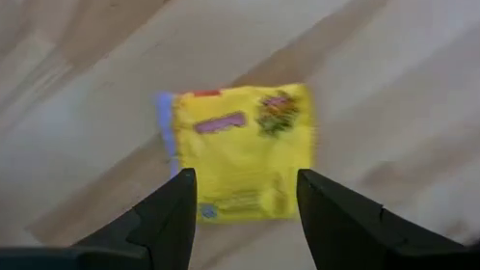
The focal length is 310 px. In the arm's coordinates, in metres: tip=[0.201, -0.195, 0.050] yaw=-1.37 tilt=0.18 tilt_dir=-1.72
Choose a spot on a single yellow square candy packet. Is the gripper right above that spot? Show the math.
Single yellow square candy packet: at (243, 148)
Going straight down, the gripper lands at: (224, 128)
Gap right in the image: about 0.010 m
Gap up in the image: about -0.012 m
Image right, in the arm's axes = (cos(yaw), sin(yaw)) = (cos(-1.37), sin(-1.37)) = (0.199, -0.980)
Image up, in the arm's axes = (-sin(yaw), cos(yaw)) = (0.980, 0.199)
Move = gap right * image right + gap up * image up = 0.010 * (0.199, -0.980) + (-0.012) * (0.980, 0.199) = (-0.010, -0.012) m
Target = tip + move = (0.201, -0.195) + (-0.010, -0.012) = (0.191, -0.207) m
Length of the move = sqrt((-0.010)^2 + (-0.012)^2) = 0.016 m
Lined up (within 0.02 m)? 0.016 < 0.02, so yes
